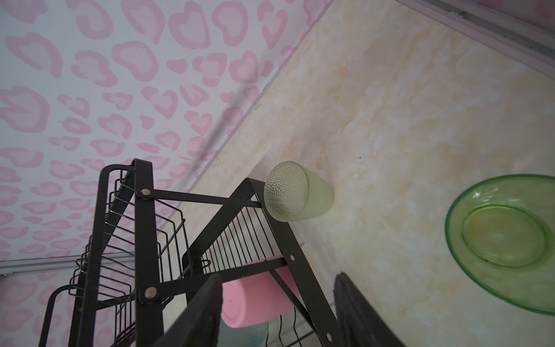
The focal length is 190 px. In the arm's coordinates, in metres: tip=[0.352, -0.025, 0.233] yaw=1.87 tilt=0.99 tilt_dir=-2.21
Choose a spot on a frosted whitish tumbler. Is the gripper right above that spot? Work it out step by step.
Frosted whitish tumbler: pixel (297, 192)
Where the gripper would land: (388, 251)
Error right in the image ≈ -0.072 m
Error up in the image ≈ 0.069 m
Image right, in the arm's axes = (cos(yaw), sin(yaw)) = (cos(1.87), sin(1.87)) = (-0.295, 0.956)
Image up, in the arm's axes = (-sin(yaw), cos(yaw)) = (-0.956, -0.295)
Move = error right * image right + error up * image up = -0.072 * (-0.295, 0.956) + 0.069 * (-0.956, -0.295) = (-0.045, -0.089) m
Target = tip + move = (0.352, -0.025) + (-0.045, -0.089) = (0.307, -0.114) m
Length of the move = sqrt((-0.045)^2 + (-0.089)^2) = 0.100 m
Lined up (within 0.02 m)? 0.100 >= 0.02, so no
